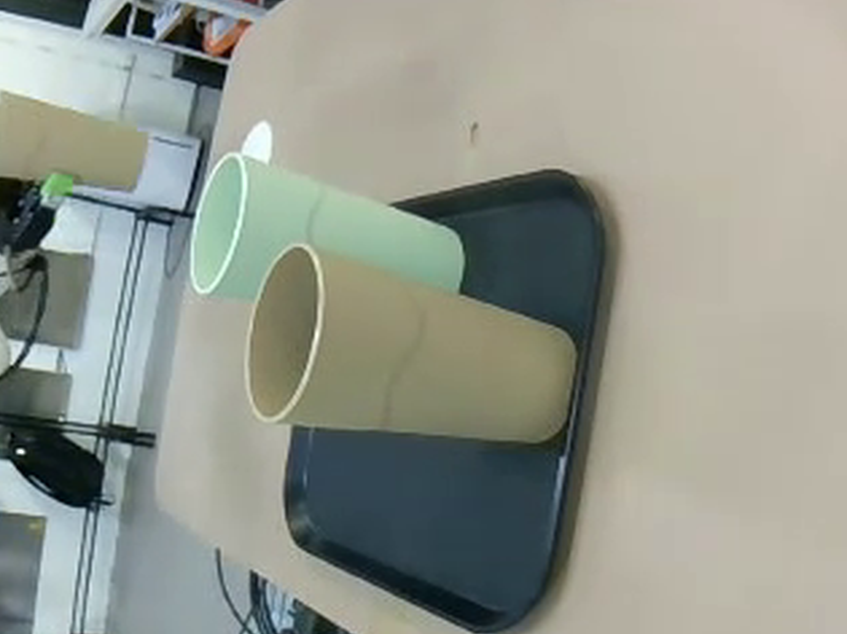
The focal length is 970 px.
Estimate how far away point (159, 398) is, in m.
4.201
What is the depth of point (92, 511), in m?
4.247
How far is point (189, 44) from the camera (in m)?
3.552
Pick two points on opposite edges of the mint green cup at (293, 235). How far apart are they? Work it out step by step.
Real size ≈ 17.0 cm
Edges: (198, 220), (463, 264)
Apparent size = √((463 − 198)² + (264 − 220)²) = 269 px
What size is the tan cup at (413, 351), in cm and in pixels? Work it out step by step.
Real size ≈ 16.8 cm
Edges: (252, 328), (574, 374)
Apparent size = √((574 − 252)² + (374 − 328)²) = 325 px
